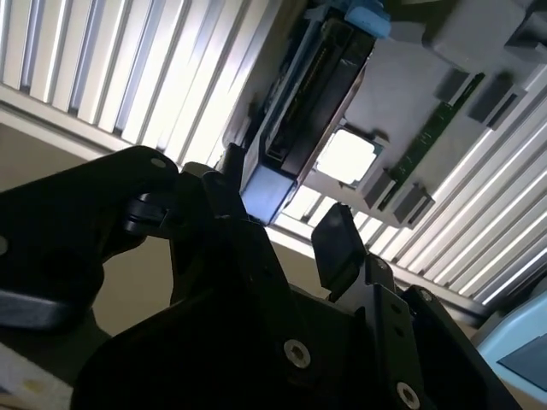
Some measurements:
Depth of pixel x=241, y=38 from the viewer, in centimeters? No need to be exact. Digits only.
27

Is pixel x=20, y=30 nearer to the point the photo was taken from than pixel x=27, y=203? Answer yes or no.
No

From where the camera stands, is pixel x=323, y=16 or pixel x=197, y=225 closer?
pixel x=197, y=225

Please tell me the depth of pixel x=462, y=97 as seen from the camera. Answer in centimeters. No need to be exact. Digits only.
26

